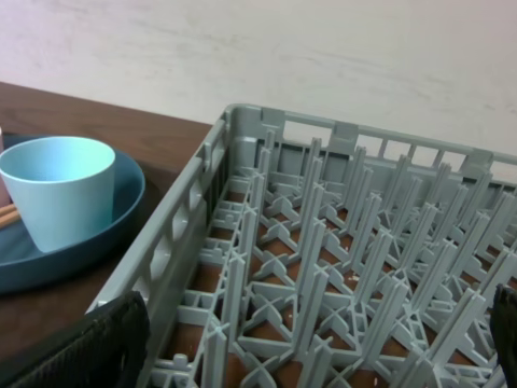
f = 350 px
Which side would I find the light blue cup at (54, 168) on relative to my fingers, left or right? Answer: left
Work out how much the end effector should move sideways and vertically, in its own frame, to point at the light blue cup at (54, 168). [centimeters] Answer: left by 21.8 cm and down by 3.2 cm
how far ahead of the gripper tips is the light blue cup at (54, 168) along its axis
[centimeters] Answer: 20.0 cm
